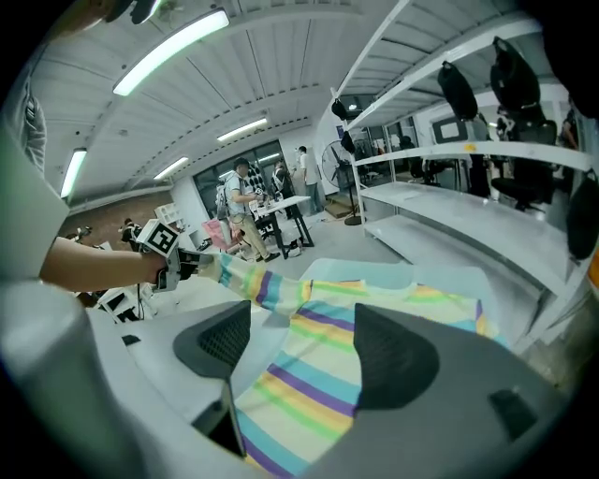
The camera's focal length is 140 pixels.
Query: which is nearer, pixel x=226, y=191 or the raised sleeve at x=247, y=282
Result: raised sleeve at x=247, y=282
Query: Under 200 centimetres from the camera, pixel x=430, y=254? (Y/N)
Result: Y
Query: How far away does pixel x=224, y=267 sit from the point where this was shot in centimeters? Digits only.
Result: 36.9
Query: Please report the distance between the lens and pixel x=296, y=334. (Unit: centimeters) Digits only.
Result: 31.0
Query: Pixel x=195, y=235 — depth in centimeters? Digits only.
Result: 451.4
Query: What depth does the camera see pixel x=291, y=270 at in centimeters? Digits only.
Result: 173.3
